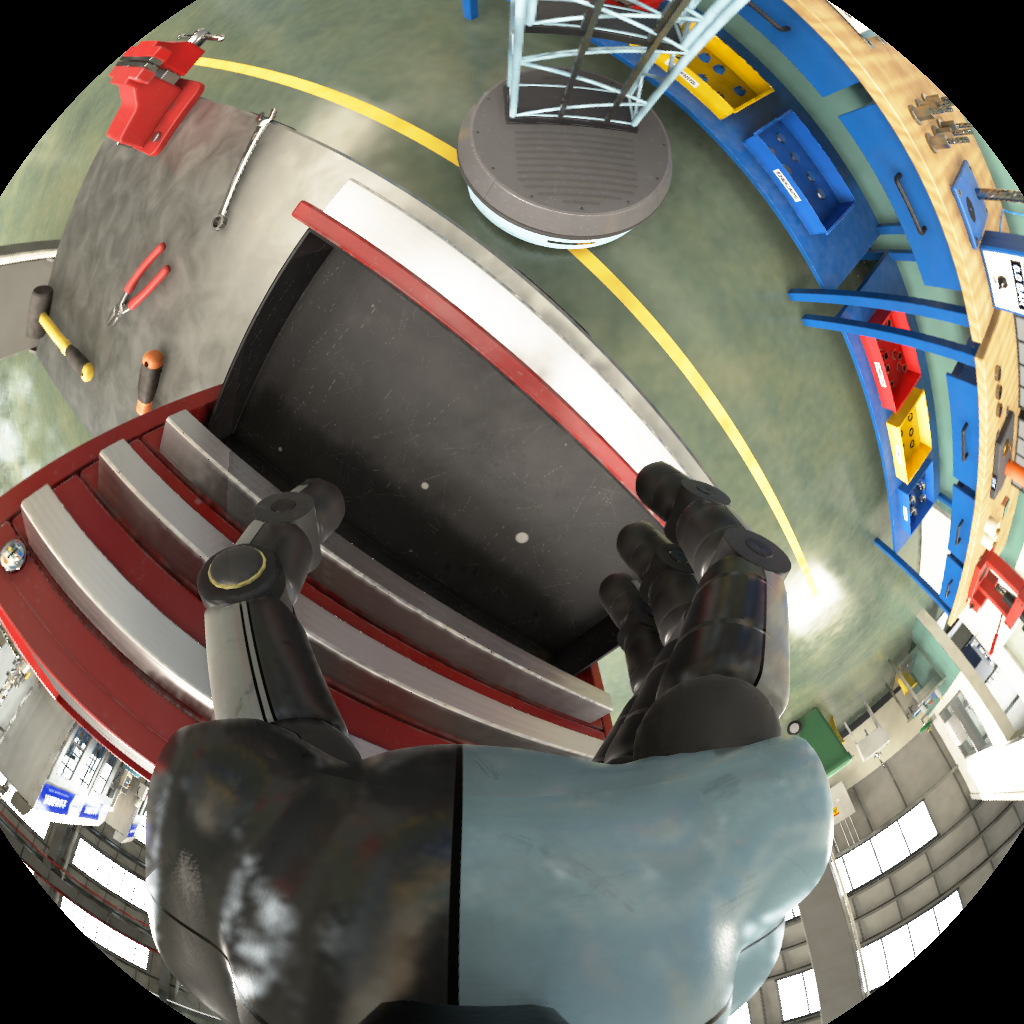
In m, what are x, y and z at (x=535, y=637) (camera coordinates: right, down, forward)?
(0.033, 0.175, 0.484)

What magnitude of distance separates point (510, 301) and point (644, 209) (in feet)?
2.855

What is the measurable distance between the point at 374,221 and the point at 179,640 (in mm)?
287

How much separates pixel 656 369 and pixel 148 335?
4.484 feet

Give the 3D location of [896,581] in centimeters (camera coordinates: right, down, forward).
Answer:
(337.6, 61.0, 184.5)

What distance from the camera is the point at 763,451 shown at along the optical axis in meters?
1.299

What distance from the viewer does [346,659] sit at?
0.191 meters

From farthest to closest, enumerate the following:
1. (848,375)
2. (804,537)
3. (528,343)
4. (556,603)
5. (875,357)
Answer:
(804,537) > (848,375) > (875,357) > (556,603) > (528,343)

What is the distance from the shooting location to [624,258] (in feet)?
3.151

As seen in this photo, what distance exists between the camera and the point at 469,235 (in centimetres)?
28.1

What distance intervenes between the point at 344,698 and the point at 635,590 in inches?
7.55

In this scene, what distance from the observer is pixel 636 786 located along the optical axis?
29 mm

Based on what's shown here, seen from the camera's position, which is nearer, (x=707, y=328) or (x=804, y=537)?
(x=707, y=328)

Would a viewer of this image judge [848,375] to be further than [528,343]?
Yes

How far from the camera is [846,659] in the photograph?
7.615 feet

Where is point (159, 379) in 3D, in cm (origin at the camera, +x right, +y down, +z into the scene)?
(-49.5, -18.6, 31.2)

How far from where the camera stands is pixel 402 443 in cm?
34.7

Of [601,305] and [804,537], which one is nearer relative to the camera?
[601,305]

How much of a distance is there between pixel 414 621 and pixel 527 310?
24.7 centimetres

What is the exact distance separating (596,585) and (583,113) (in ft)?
3.608

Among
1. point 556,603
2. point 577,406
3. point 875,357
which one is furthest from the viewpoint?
point 875,357

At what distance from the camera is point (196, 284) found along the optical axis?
0.262m

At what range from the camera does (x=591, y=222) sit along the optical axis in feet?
2.295
